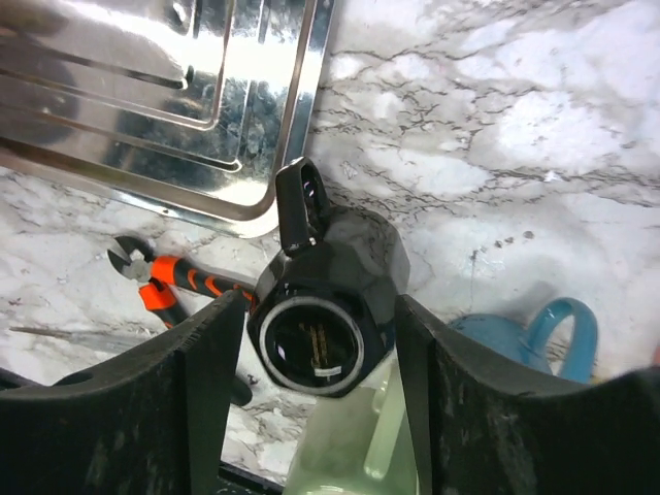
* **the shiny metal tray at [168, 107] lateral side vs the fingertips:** left
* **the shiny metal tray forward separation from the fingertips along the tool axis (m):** 0.169
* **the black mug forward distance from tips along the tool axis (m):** 0.009
